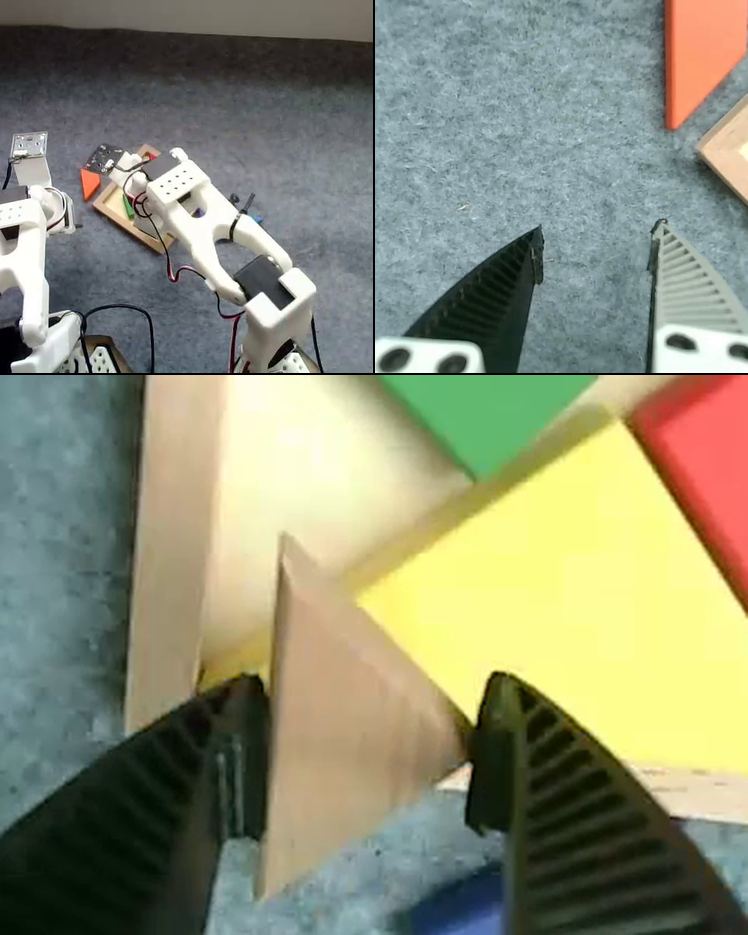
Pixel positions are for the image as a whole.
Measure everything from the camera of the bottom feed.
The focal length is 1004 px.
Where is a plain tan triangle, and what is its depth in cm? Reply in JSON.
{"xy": [347, 706], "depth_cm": 11.3}
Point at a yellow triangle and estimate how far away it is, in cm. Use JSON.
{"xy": [592, 619], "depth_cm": 13.6}
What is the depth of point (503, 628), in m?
0.14
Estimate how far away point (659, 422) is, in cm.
12.6
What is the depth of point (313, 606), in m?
0.11
